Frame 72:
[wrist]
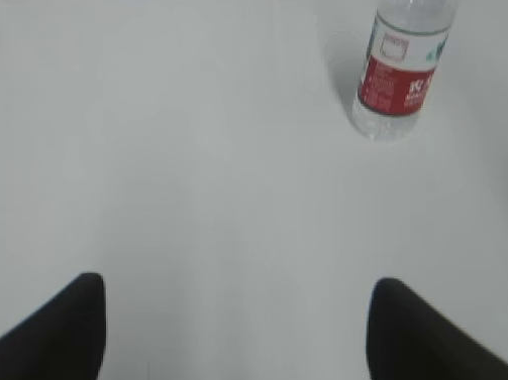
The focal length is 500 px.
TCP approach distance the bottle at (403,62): 0.32m
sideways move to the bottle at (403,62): right: 0.14m
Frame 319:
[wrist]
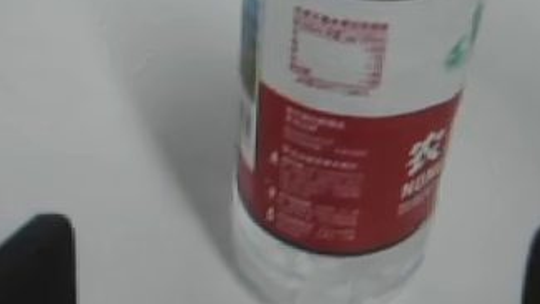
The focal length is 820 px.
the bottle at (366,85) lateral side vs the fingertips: right
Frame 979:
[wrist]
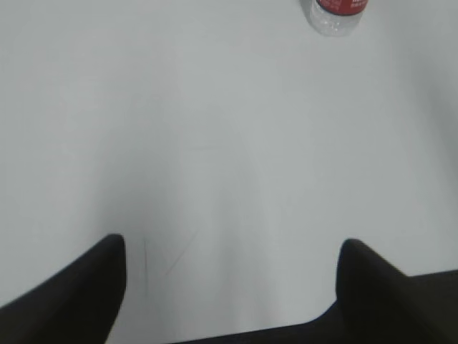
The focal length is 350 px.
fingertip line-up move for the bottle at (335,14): right: 0.11m; up: 0.08m
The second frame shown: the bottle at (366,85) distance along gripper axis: 0.07m
